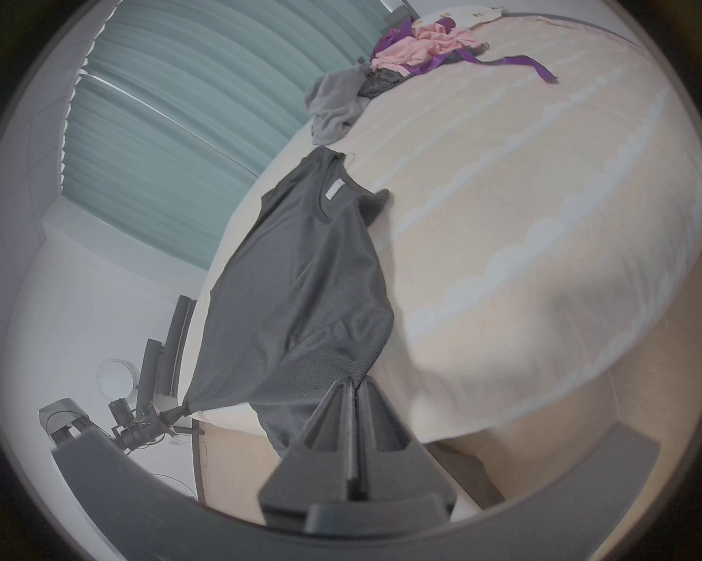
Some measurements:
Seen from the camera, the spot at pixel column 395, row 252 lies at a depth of 143 mm.
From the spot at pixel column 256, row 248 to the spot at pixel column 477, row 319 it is 402 mm.
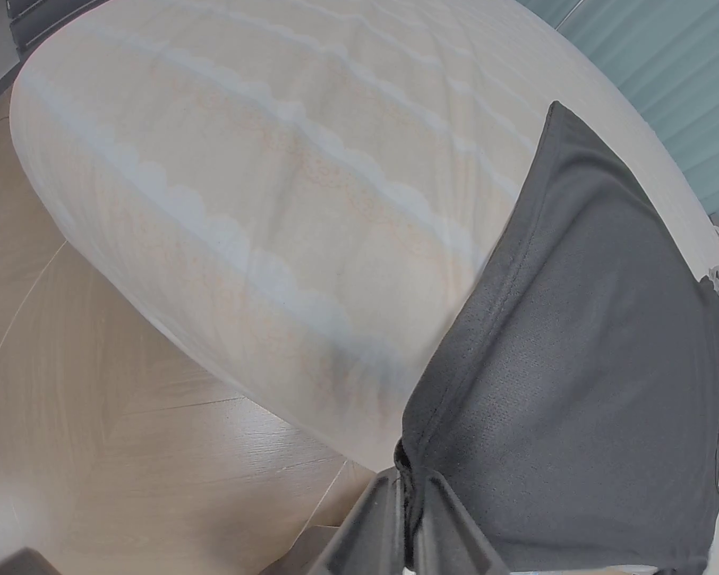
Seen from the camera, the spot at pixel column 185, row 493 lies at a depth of 373 mm.
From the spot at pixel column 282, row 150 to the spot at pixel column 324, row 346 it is 101 mm.
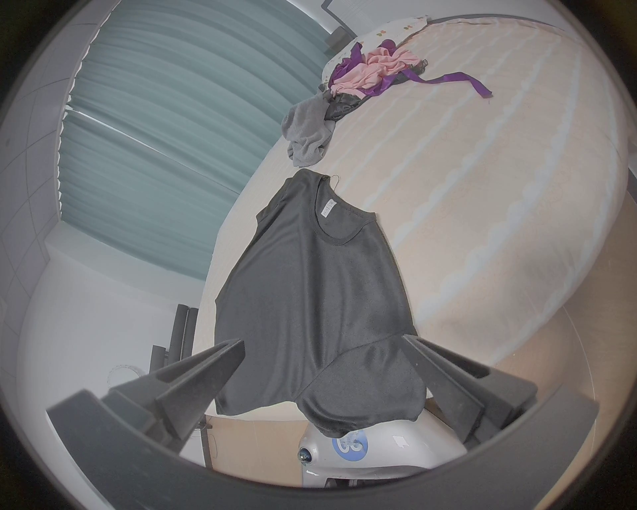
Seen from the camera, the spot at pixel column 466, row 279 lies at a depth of 116 mm.
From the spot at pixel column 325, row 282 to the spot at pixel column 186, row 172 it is 1992 mm.
